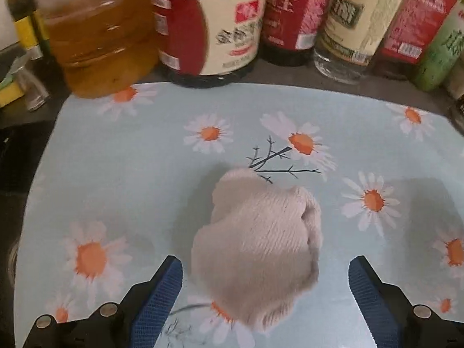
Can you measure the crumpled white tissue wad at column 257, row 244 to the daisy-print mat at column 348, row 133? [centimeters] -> Straight line: 15 cm.
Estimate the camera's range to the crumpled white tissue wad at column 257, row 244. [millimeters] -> 117 mm.
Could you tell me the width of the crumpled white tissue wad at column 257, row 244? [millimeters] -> I'd say 66 mm.
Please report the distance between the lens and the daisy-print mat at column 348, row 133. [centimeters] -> It's about 22 cm away.
